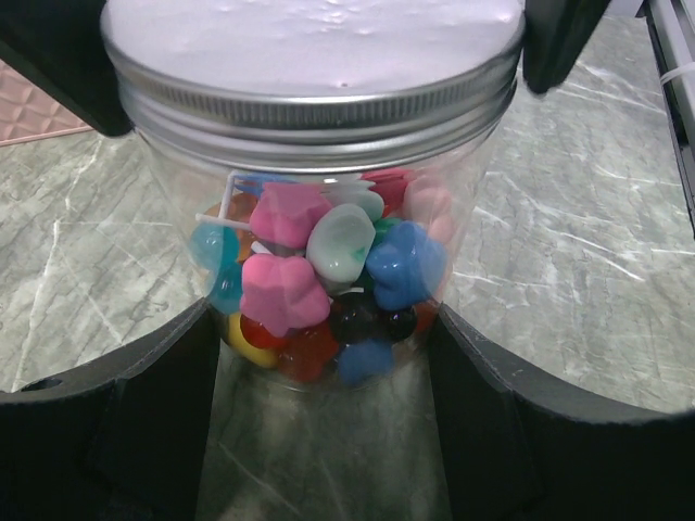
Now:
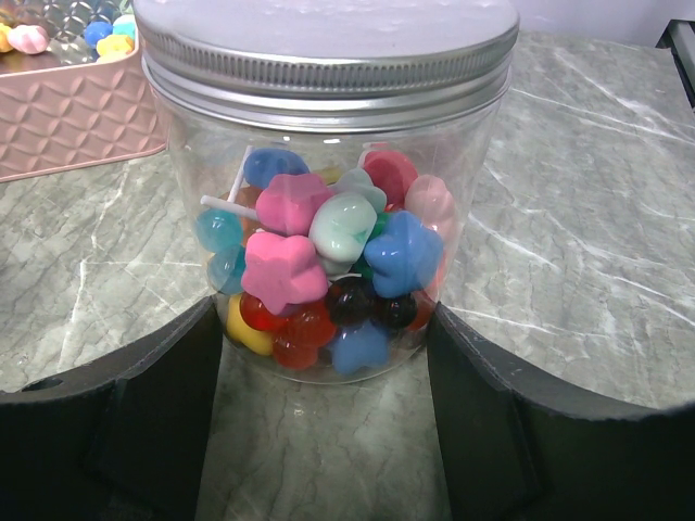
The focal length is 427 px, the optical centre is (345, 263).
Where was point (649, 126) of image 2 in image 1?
[614, 93]
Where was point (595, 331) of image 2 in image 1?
[537, 282]
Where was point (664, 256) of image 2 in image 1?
[611, 214]
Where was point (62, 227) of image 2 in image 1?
[38, 190]
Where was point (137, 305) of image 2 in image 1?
[106, 260]
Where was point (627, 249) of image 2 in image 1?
[577, 207]
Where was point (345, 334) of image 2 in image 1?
moved
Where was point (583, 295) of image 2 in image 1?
[530, 250]
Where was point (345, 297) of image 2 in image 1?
moved
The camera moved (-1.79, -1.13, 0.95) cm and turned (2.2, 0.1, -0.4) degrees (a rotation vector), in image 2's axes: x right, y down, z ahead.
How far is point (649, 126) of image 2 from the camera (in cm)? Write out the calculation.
Match in image 1: (614, 93)
Lens distortion: small
With the camera's turn undone = (614, 93) rotated by (-2.2, -0.1, 0.4) degrees = (610, 114)
Shift in x = 610 - 649 = -39 px
Pixels from centre = 610 - 345 = 265 px
Depth = (focal length * move right - pixels from centre * move ahead) / shift = (427 * (-1.79) - 265 * 0.95) / (-39) = (-764.33 - 251.75) / (-39) = -1016.08 / (-39) = 26.1 cm
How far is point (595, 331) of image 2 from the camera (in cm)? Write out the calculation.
Match in image 1: (537, 282)
Lens distortion: small
With the camera's turn undone = (537, 282) rotated by (-2.2, -0.1, 0.4) degrees = (536, 300)
Shift in x = 536 - 595 = -59 px
Pixels from centre = 536 - 345 = 191 px
Depth = (focal length * move right - pixels from centre * move ahead) / shift = (427 * (-1.79) - 191 * 0.95) / (-59) = (-764.33 - 181.45) / (-59) = -945.78 / (-59) = 16.0 cm
